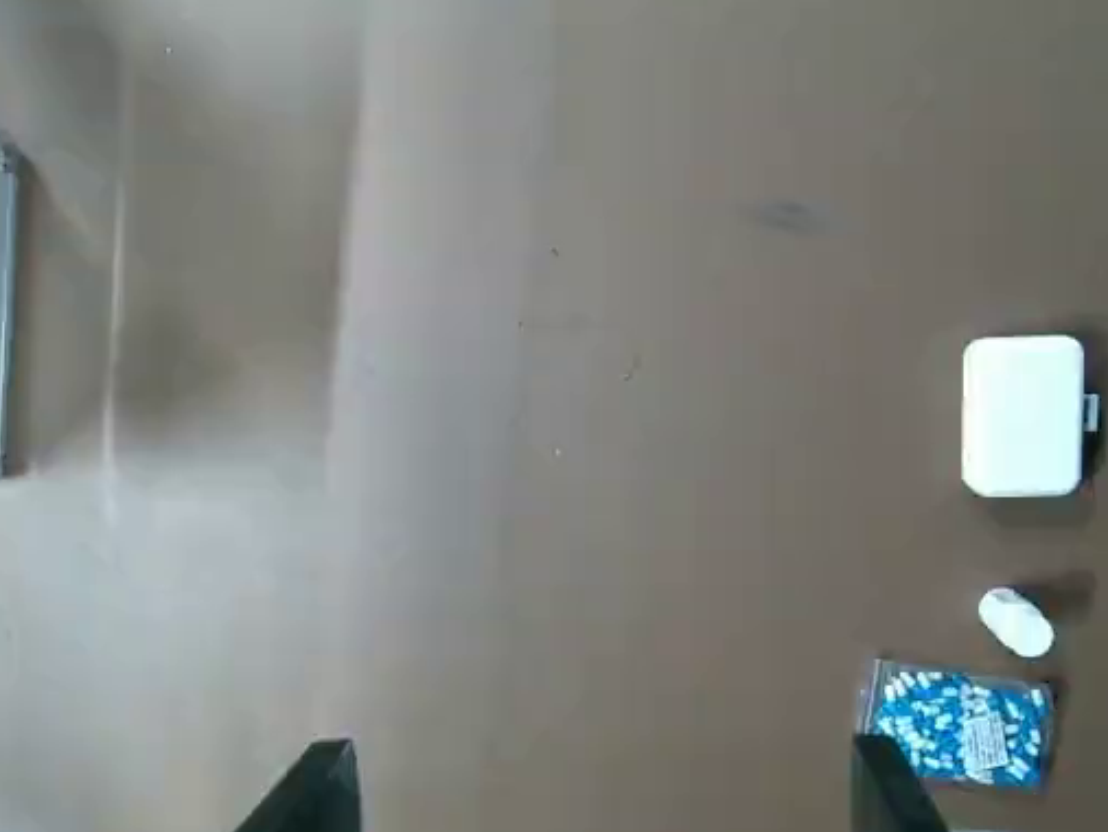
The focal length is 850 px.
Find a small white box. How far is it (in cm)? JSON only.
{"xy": [1021, 384], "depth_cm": 56.2}
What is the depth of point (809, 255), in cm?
58.6
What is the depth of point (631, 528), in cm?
61.8
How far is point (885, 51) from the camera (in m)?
0.566
